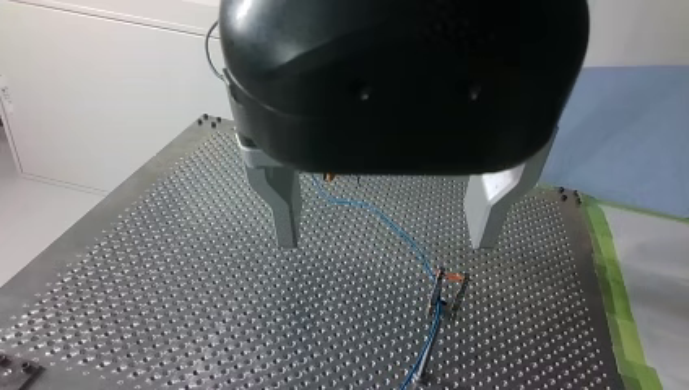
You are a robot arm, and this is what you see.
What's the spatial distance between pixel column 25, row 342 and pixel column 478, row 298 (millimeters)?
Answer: 577 millimeters.
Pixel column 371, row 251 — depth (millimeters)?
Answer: 776 millimeters.
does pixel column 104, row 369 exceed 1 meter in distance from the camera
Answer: No.
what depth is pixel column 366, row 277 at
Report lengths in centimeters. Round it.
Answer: 72 centimeters.
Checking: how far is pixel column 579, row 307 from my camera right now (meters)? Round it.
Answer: 0.73 meters.
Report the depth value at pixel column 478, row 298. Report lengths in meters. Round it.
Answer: 0.72 meters.
